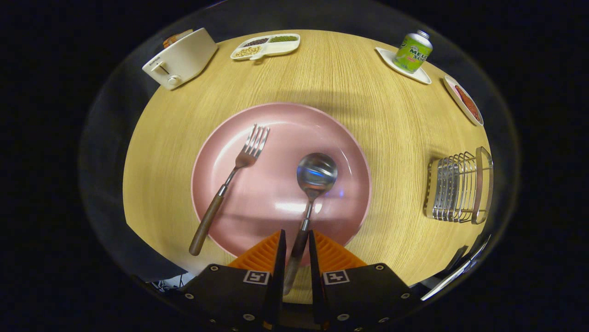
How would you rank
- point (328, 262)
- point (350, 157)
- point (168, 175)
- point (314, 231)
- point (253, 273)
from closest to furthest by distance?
point (253, 273) < point (328, 262) < point (314, 231) < point (350, 157) < point (168, 175)

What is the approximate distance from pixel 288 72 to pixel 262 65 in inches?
2.60

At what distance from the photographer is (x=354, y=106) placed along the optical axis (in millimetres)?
188

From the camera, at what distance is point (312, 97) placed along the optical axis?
0.196 m

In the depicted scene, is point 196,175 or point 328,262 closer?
point 328,262

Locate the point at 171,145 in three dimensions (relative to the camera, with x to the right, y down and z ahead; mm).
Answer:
(-232, -55, 199)

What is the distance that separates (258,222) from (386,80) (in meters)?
0.338

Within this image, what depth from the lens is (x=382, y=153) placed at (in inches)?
6.91

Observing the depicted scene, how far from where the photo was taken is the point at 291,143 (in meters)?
0.178

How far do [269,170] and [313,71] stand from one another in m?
0.209

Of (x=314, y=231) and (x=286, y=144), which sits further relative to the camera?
(x=286, y=144)

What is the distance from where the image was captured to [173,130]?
0.669ft

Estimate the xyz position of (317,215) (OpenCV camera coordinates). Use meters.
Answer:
(0.022, 0.057, 0.164)

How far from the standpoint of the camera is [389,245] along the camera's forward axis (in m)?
0.157

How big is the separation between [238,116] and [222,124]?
22 mm

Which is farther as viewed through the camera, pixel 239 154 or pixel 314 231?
pixel 239 154

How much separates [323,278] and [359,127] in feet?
0.638

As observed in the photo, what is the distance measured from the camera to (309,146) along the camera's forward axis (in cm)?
17.5

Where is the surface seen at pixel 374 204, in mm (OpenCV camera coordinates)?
(96, 47, 168)

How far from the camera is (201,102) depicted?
0.687 ft

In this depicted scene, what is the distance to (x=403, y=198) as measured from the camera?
6.46 inches

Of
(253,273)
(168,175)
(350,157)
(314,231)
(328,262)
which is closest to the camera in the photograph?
(253,273)

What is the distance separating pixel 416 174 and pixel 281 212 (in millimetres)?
193
